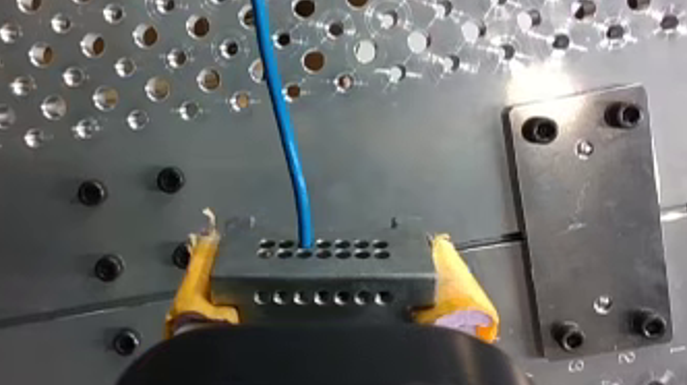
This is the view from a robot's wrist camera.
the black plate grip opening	0.05 meters
